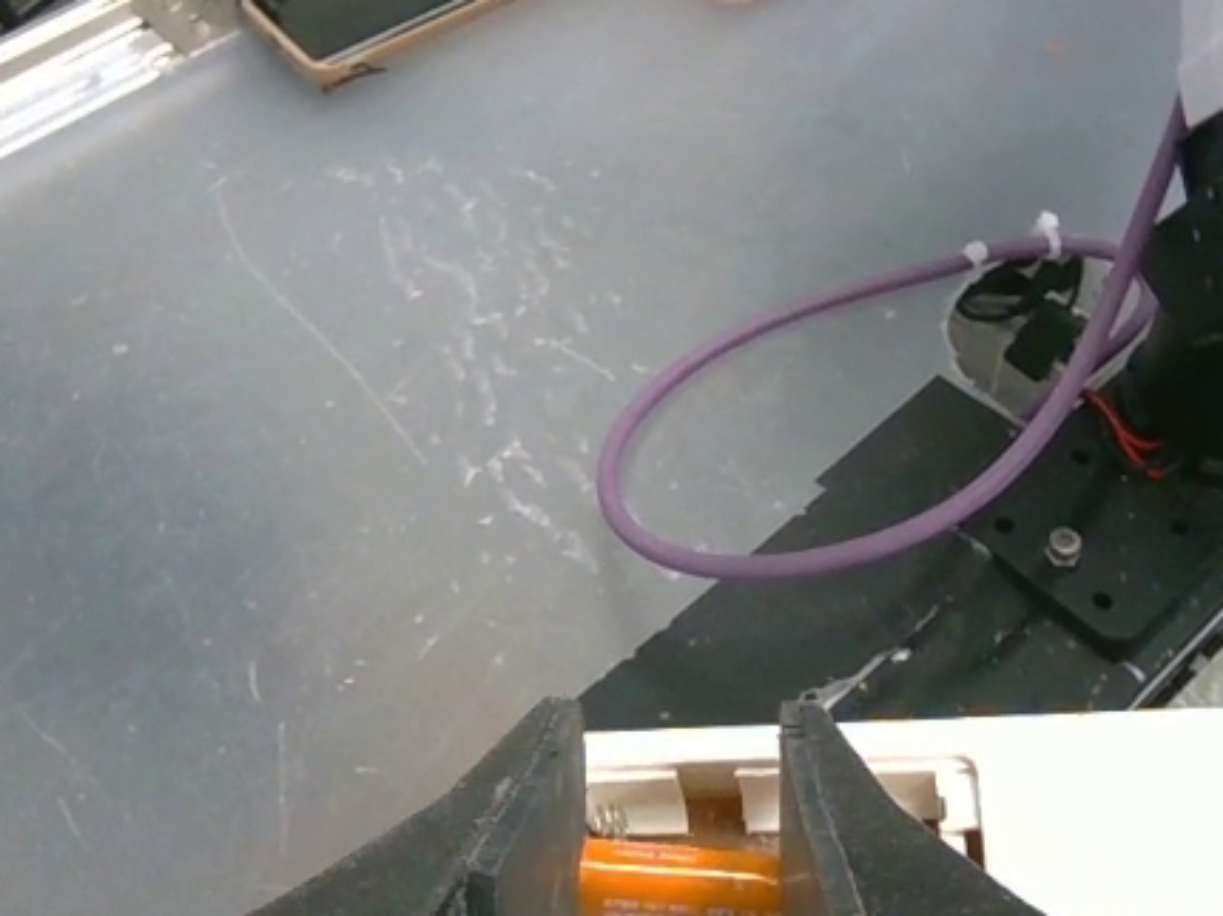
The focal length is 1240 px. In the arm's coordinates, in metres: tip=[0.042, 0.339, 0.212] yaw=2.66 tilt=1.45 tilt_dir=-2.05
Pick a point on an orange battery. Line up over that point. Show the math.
Orange battery: pixel (684, 886)
Where the gripper would land: (685, 752)
Gap right in the image ~ 0.000 m
Gap up in the image ~ -0.018 m
Image right, in the arm's axes = (cos(yaw), sin(yaw)) = (cos(2.66), sin(2.66)) = (-0.886, 0.463)
Image up, in the arm's axes = (-sin(yaw), cos(yaw)) = (-0.463, -0.886)
Move = gap right * image right + gap up * image up = 0.000 * (-0.886, 0.463) + (-0.018) * (-0.463, -0.886) = (0.008, 0.016) m
New position = tip + move = (0.042, 0.339) + (0.008, 0.016) = (0.050, 0.355) m
Length of the move = sqrt(0.008**2 + 0.016**2) = 0.018 m
Lined up before the move (within 0.02 m)? 0.018 < 0.02, so yes
